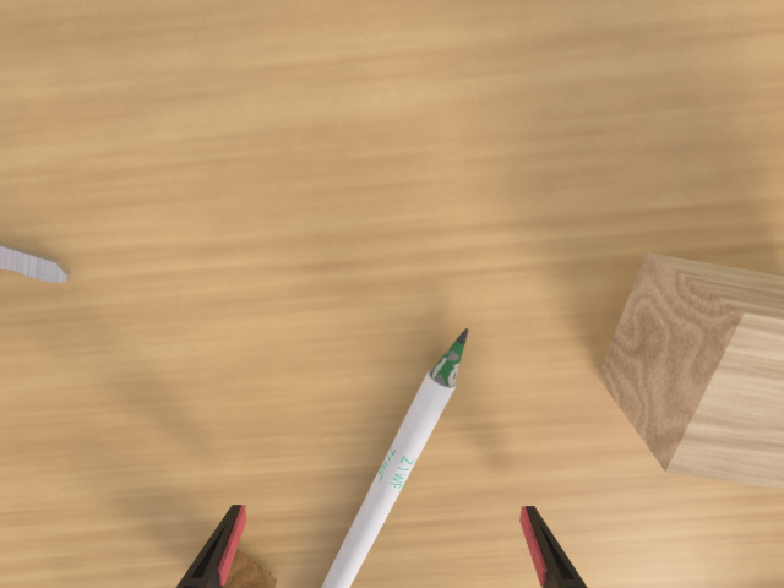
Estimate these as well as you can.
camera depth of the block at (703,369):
3.6 inches
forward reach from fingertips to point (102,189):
0.3 inches
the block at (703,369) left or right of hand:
Right
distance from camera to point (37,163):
4.3 inches
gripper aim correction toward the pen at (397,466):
Right by 0.2 inches and up by 0.7 inches
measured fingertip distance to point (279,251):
3.1 inches
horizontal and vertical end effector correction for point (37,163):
Left by 3.1 inches and up by 3.8 inches
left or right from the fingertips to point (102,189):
Left
